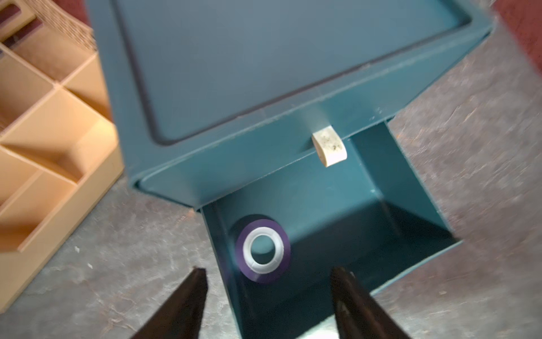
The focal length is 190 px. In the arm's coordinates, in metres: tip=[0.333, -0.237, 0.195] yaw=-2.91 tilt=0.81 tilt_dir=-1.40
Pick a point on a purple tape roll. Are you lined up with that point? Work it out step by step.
Purple tape roll: at (264, 273)
Going straight down, the gripper lands at: (262, 257)
Gap right in the picture ≈ 0.002 m
Gap up in the picture ≈ -0.014 m
Picture right, in the arm's axes = (cos(yaw), sin(yaw)) = (cos(-2.91), sin(-2.91)) = (-0.973, -0.230)
Picture up, in the arm's axes = (-sin(yaw), cos(yaw)) = (0.230, -0.973)
Move = gap right × picture right + gap up × picture up = 0.002 × (-0.973, -0.230) + (-0.014) × (0.230, -0.973) = (-0.005, 0.013) m
Target = tip + move = (0.333, -0.237) + (-0.005, 0.013) = (0.328, -0.224) m
Distance to move = √((-0.005)² + 0.013²) = 0.014 m
Lined up (within 0.02 m)? 0.014 < 0.02, so yes
